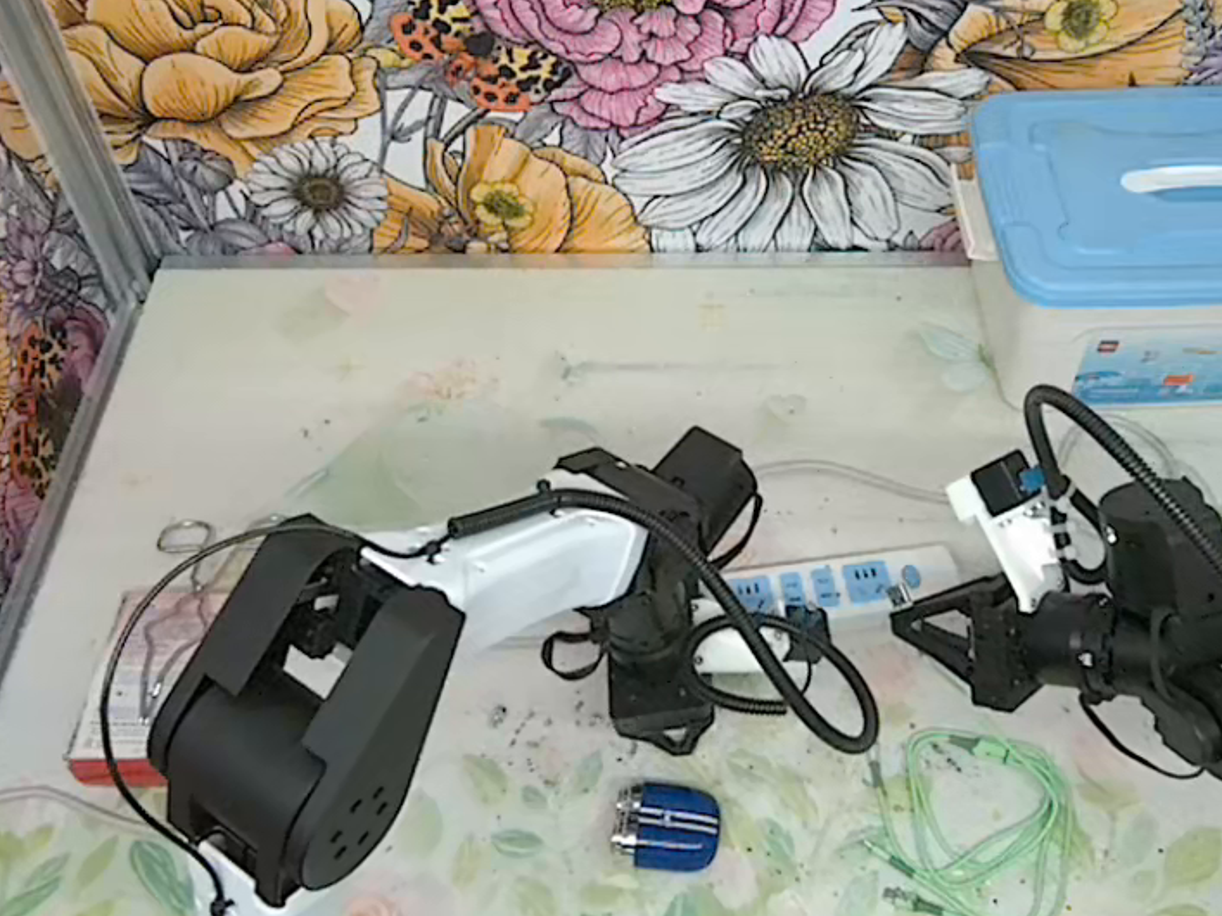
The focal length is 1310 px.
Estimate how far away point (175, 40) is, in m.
1.094
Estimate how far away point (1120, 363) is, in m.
1.064
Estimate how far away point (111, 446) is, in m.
1.109
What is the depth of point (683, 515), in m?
0.740
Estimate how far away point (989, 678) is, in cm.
78.2
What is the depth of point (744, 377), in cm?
114.6
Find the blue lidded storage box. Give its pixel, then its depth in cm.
(1127, 246), 101.6 cm
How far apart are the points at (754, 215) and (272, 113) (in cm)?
44.4
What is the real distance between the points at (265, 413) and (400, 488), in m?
0.149
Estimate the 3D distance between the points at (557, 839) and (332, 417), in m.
0.425
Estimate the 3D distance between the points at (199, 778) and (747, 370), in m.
0.690
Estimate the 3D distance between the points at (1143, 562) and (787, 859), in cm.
33.0
